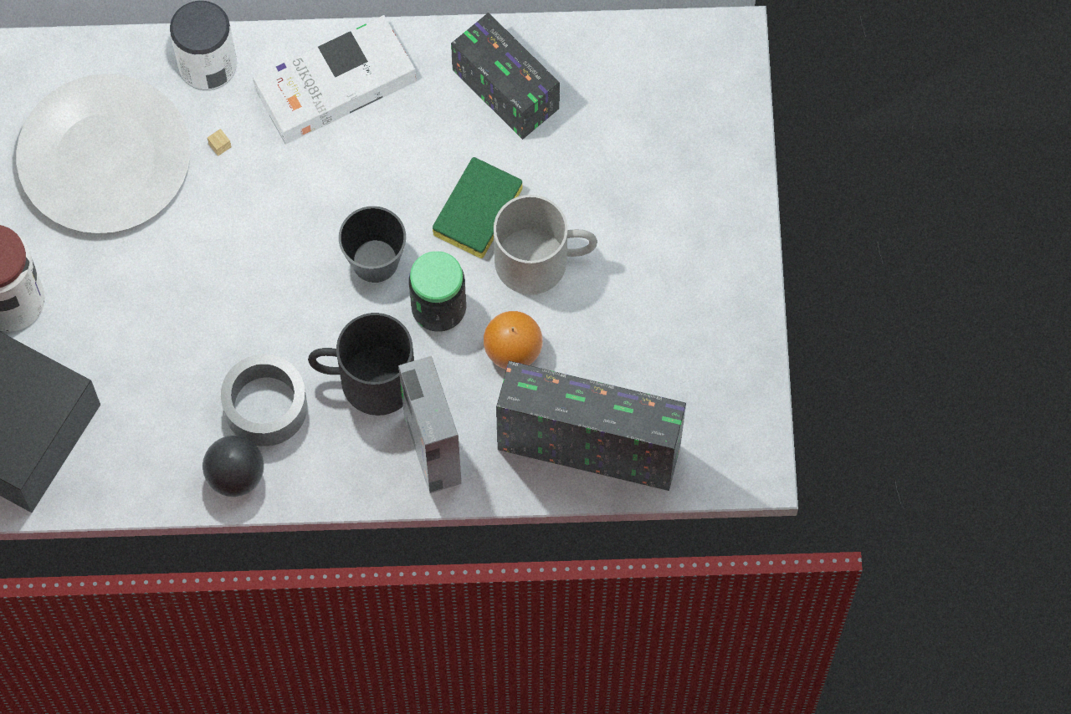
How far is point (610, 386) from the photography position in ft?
12.33

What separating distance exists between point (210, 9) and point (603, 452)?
744 millimetres

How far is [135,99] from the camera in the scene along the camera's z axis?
404.5 cm

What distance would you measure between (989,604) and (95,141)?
5.089 ft

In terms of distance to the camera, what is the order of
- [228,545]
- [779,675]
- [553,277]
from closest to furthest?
[779,675], [553,277], [228,545]

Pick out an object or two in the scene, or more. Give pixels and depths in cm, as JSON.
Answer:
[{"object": "box", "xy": [589, 425], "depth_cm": 374.3}]

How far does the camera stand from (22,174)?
4.00 metres

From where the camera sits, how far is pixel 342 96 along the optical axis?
4.02m

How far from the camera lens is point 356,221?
3.94 m

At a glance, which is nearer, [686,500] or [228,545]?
[686,500]

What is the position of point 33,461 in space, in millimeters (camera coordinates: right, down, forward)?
(-591, 122, 3799)

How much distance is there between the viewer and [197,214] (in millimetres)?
4005

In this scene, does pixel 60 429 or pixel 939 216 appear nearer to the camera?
pixel 60 429

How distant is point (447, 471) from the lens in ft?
12.53

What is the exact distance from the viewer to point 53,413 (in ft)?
12.53

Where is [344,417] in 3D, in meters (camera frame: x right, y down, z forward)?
(-0.231, 0.073, 3.912)

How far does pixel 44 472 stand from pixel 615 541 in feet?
3.91

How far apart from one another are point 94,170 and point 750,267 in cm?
82.4
